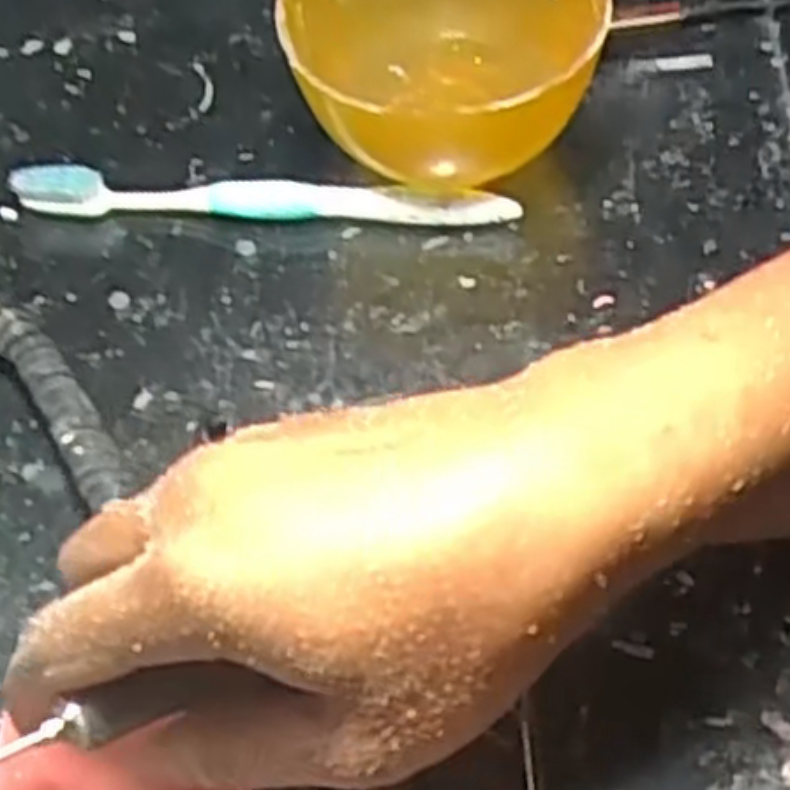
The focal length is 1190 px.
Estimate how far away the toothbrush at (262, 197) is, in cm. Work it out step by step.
Edges: (6, 184), (518, 220)
Actual size across the view: about 19.0 cm
Size in the image = sqrt((518 - 6)^2 + (220 - 184)^2) = 513 px
Depth = focal length * actual size / size in the image = 1190 * 19.0 / 513 = 44.1 cm
